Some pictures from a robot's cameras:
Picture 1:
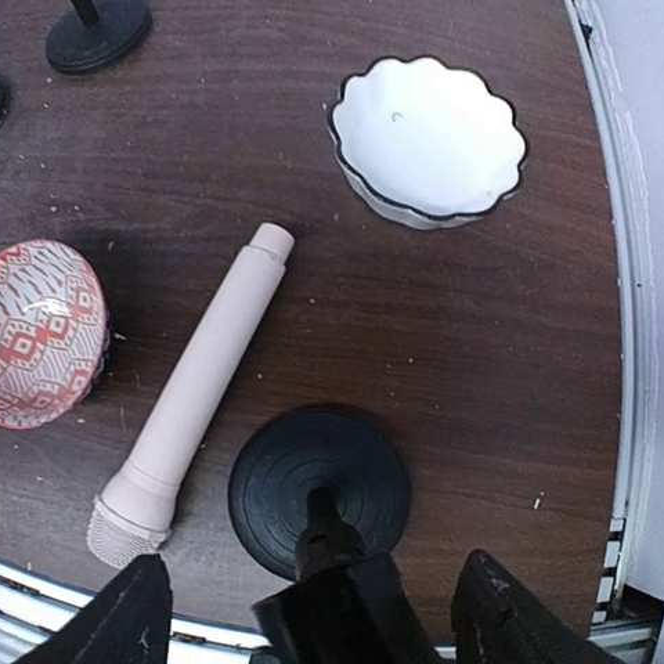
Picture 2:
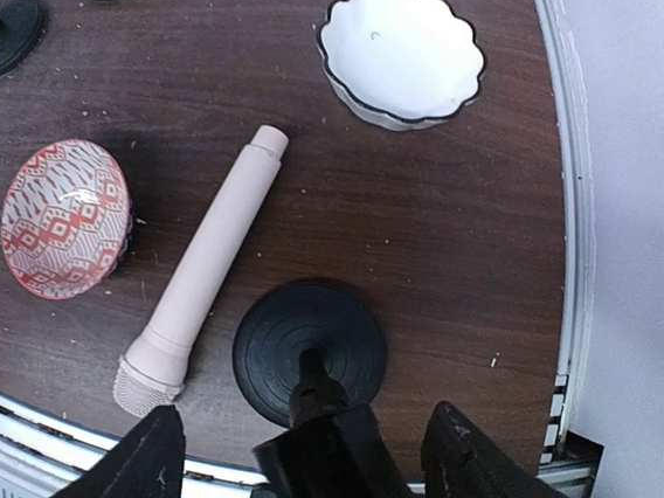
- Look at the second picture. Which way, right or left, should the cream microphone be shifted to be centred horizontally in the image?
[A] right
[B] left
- A
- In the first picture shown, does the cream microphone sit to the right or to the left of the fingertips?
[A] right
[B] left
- B
